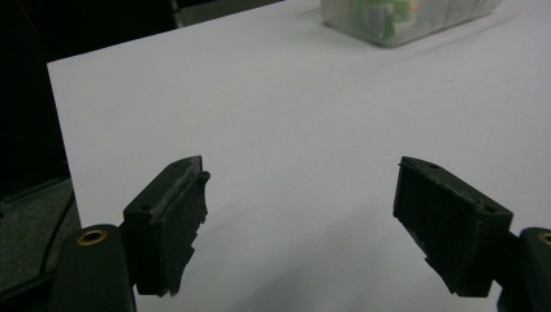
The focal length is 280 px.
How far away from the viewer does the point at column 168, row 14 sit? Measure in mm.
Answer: about 1481 mm
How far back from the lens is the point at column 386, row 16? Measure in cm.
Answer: about 28.8 cm
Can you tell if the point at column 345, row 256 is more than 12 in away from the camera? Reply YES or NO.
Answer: NO
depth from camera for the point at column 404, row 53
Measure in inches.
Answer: about 12.0 in
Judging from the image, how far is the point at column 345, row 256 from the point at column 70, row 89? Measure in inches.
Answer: about 12.5 in
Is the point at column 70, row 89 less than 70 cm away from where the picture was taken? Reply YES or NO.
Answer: YES
